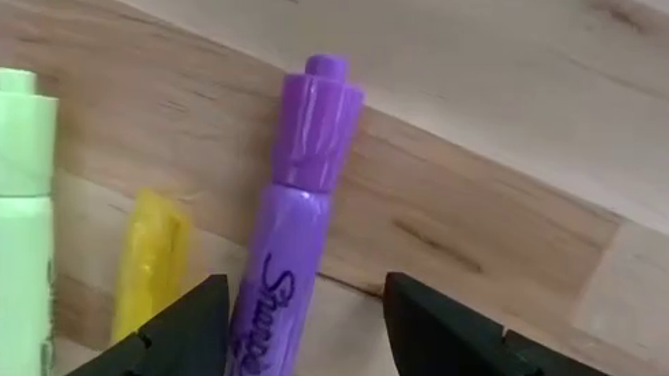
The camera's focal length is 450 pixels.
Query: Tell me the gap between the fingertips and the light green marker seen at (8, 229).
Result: 7.5cm.
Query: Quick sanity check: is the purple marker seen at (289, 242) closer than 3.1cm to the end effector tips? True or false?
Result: True.
